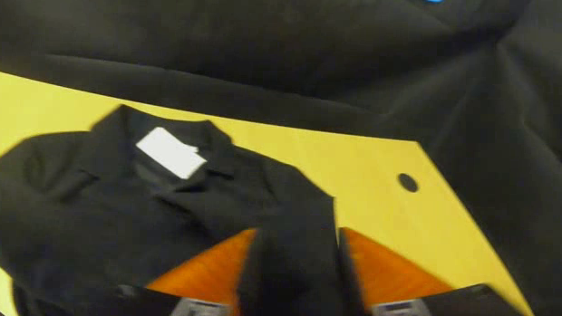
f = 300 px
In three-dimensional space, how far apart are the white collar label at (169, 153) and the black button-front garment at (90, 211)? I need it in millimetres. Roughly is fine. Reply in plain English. Measured in 3D, the distance from the white collar label at (169, 153) to the black button-front garment at (90, 211) is 146 millimetres.
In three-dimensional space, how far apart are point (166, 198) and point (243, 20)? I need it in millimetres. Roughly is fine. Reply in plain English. Measured in 3D, the distance from point (166, 198) to point (243, 20) is 384 millimetres.
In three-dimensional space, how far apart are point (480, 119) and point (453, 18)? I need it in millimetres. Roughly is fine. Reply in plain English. Measured in 3D, the distance from point (480, 119) to point (453, 18) is 317 millimetres.
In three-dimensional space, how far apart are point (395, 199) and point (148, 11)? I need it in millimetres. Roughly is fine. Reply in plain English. Measured in 3D, the distance from point (395, 199) to point (148, 11) is 562 millimetres.
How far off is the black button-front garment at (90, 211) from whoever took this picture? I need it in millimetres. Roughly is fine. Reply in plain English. From where the picture was taken, the black button-front garment at (90, 211) is about 244 millimetres away.
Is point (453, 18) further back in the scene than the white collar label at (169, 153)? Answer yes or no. Yes.
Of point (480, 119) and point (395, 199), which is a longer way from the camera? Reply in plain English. Measured from the camera, the farther of point (480, 119) and point (395, 199) is point (480, 119).
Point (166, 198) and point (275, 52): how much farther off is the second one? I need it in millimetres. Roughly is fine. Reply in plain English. Along the viewing axis, point (275, 52) lies beyond point (166, 198) by 243 millimetres.
